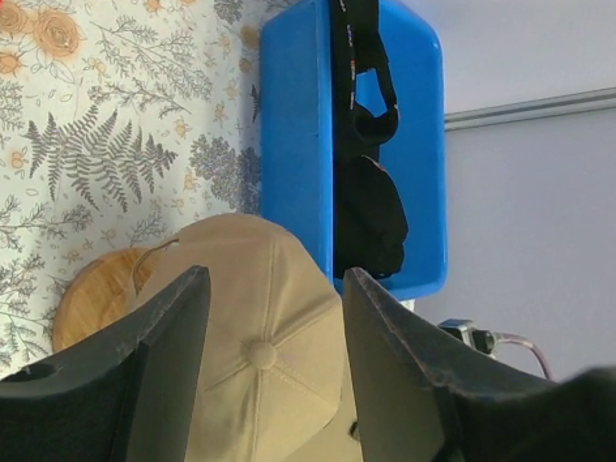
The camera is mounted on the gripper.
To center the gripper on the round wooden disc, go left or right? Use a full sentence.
In this image, the round wooden disc sits on the gripper's left.
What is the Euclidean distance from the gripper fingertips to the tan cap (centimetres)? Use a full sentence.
The distance from the fingertips to the tan cap is 20.1 cm.
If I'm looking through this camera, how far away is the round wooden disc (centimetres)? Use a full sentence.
As far as I can tell, the round wooden disc is 44.9 cm from the camera.
